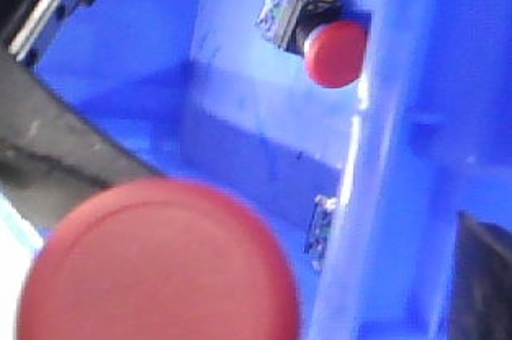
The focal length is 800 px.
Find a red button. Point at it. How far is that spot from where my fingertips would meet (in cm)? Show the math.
Where the fingertips would meet: pixel (223, 293), depth ≈ 11.7 cm
Red button: pixel (159, 311), depth ≈ 10.5 cm
Ahead = object depth - fingertip depth = 10.5 - 11.7 = -1.2 cm
Right of the fingertips ≈ -0.9 cm
Down from the fingertips ≈ -0.1 cm
Distance = √(ahead² + right² + down²) = √((-1.2)² + (-0.9)² + (-0.1)²) = 1.5 cm
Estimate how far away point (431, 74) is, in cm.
17.3
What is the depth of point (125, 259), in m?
0.11
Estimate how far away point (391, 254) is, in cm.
17.8
